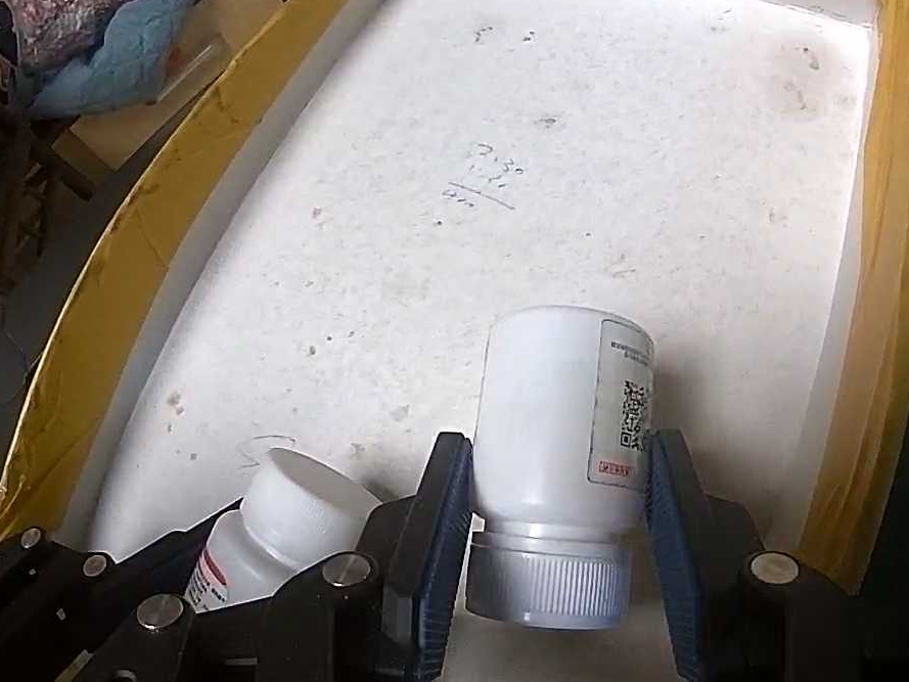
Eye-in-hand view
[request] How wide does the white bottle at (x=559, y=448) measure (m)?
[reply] 0.030m
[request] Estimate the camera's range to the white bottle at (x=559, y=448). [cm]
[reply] 10.1cm
